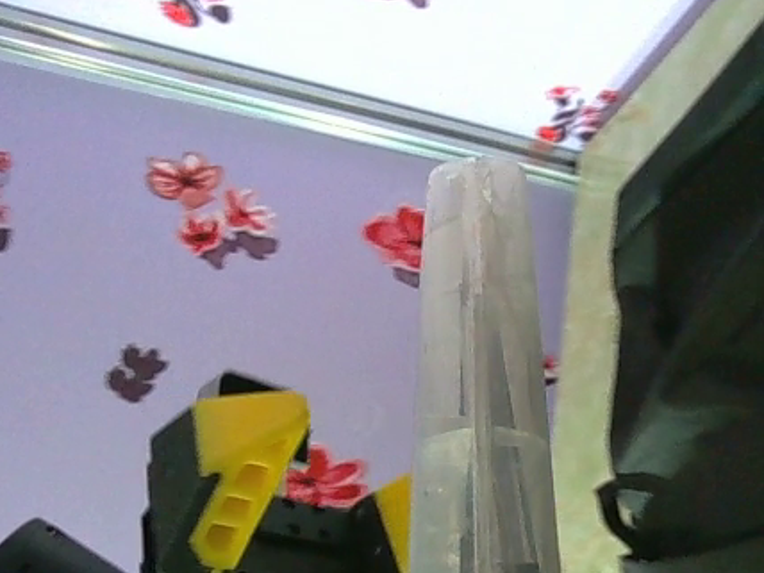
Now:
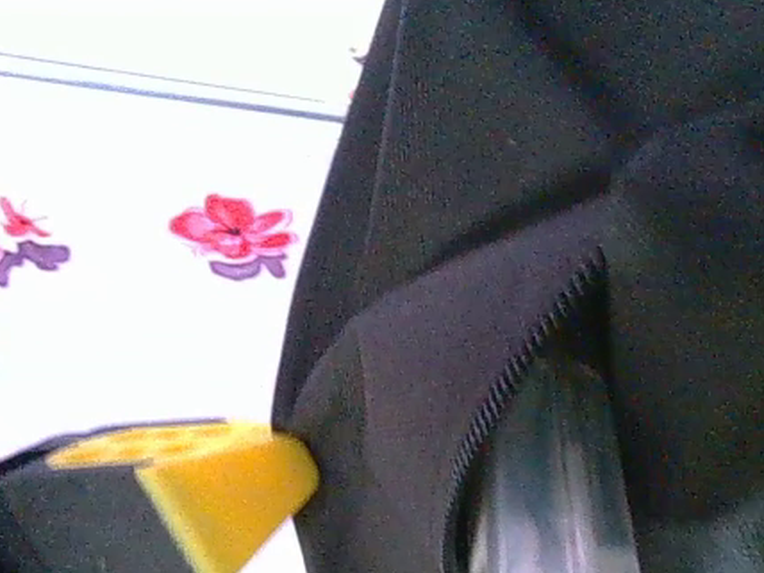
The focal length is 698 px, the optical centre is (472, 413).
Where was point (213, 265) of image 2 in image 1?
[397, 271]
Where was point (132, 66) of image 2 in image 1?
[355, 88]
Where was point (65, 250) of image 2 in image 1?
[273, 243]
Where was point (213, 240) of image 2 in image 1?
[399, 248]
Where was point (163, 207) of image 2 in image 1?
[362, 215]
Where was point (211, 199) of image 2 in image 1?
[402, 211]
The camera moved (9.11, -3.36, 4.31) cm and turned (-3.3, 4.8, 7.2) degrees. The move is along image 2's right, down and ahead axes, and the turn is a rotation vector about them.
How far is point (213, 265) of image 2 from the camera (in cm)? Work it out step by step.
In image 1: (397, 271)
Lens distortion: small
Without the rotation = (397, 271) rotated by (3.3, -4.8, -7.2) degrees = (316, 241)
Disparity in x = 316 − 213 = 103 px
Pixels from centre = 316 − 472 = -156 px
Depth = (focal length × move right − pixels from centre × move ahead) ÷ disparity = (698 × 9.11 − (-156) × 4.31) ÷ 103 = (6358.78 − (-672.36)) ÷ 103 = 7031.14 ÷ 103 = 68.3 cm
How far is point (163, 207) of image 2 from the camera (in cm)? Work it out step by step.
In image 1: (362, 215)
Lens distortion: small
Without the rotation = (362, 215) rotated by (3.3, -4.8, -7.2) degrees = (271, 187)
Disparity in x = 271 − 163 = 108 px
Pixels from centre = 271 − 472 = -201 px
Depth = (focal length × move right − pixels from centre × move ahead) ÷ disparity = (698 × 9.11 − (-201) × 4.31) ÷ 108 = (6358.78 − (-866.31)) ÷ 108 = 7225.09 ÷ 108 = 66.9 cm
